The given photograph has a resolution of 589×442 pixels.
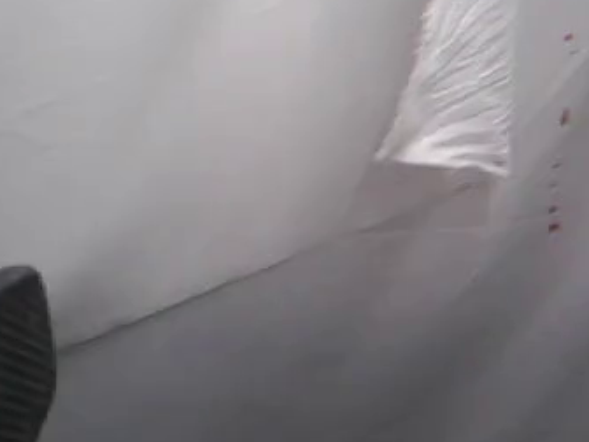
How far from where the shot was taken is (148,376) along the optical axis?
0.93 meters

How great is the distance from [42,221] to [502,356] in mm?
472

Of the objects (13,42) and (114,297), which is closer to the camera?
(13,42)

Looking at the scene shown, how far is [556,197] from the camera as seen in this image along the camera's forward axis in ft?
2.66

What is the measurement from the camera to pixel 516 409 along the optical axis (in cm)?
91.0

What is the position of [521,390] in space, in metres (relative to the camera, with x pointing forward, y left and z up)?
(0.900, -0.236, -0.175)

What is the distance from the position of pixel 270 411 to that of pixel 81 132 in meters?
0.35

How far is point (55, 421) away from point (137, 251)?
21.9 cm

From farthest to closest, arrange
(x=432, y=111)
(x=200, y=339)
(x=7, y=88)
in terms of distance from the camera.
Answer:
(x=200, y=339) → (x=7, y=88) → (x=432, y=111)

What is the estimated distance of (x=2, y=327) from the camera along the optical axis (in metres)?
0.11

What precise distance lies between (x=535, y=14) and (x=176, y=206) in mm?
380

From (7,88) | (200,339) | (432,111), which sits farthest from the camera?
(200,339)

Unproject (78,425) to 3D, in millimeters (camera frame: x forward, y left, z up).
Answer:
(957, 220, -208)

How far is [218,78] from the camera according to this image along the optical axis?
79.1 centimetres

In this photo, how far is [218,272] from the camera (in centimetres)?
87.1

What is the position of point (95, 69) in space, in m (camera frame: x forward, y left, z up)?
(0.797, 0.178, 0.138)

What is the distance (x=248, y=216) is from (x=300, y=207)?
0.168ft

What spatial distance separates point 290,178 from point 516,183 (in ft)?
0.71

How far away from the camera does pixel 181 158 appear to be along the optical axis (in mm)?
824

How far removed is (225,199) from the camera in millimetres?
838

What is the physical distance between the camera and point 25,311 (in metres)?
0.12

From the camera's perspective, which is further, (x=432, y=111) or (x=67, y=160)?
(x=67, y=160)
